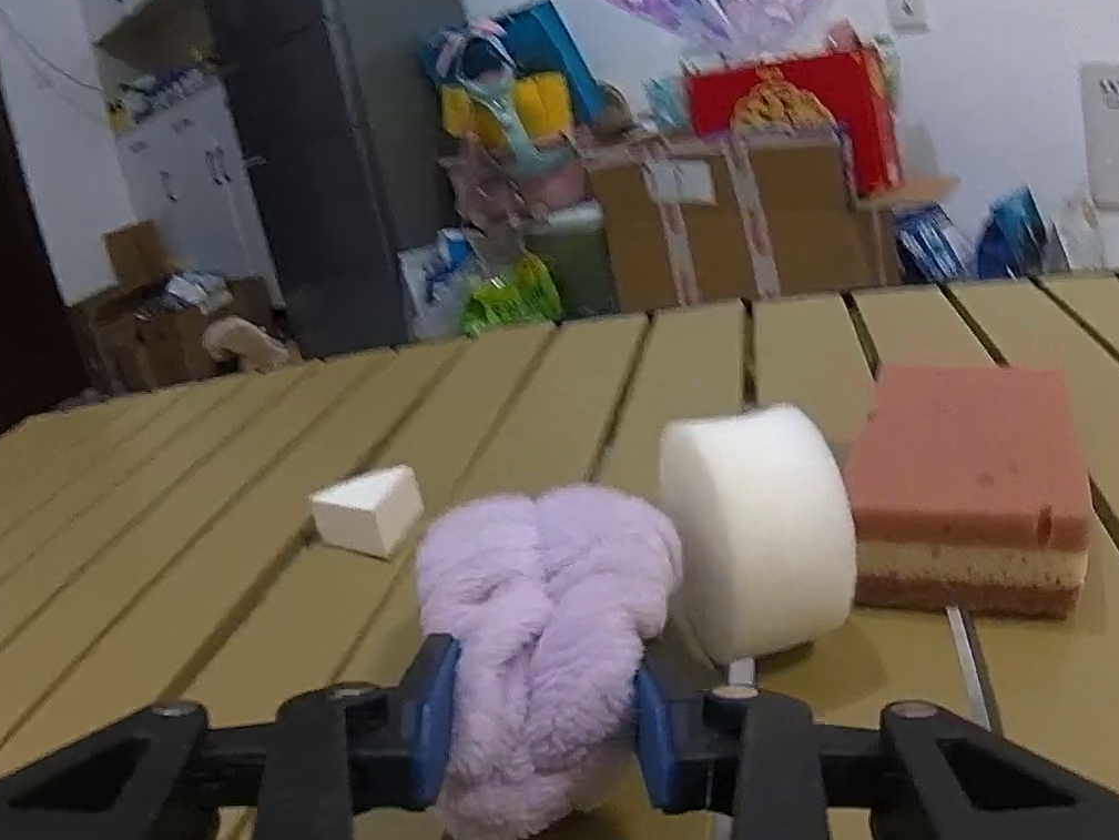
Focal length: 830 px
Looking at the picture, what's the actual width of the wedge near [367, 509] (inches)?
Probably around 1.8 in.
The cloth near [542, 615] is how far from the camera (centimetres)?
The depth is 13.1 cm.
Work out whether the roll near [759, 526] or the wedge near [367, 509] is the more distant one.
The more distant is the wedge.
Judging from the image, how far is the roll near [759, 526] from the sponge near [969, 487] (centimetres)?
Approximately 6.6 cm.
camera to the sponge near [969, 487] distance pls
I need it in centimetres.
Estimated at 19.4 cm.
